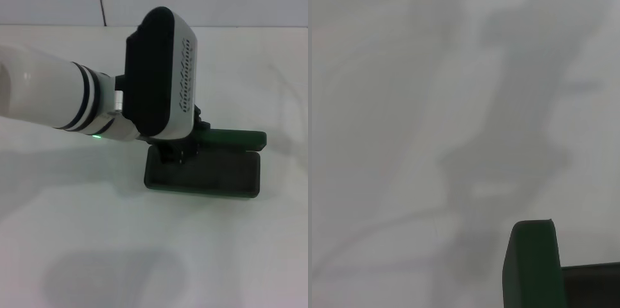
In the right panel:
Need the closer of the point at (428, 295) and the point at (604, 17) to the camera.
the point at (428, 295)
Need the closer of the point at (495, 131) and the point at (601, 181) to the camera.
the point at (601, 181)
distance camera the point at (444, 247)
36.0 cm
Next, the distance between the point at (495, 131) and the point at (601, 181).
9.8 cm
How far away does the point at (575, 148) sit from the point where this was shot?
36.5 cm
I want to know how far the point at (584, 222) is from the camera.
33.0 cm
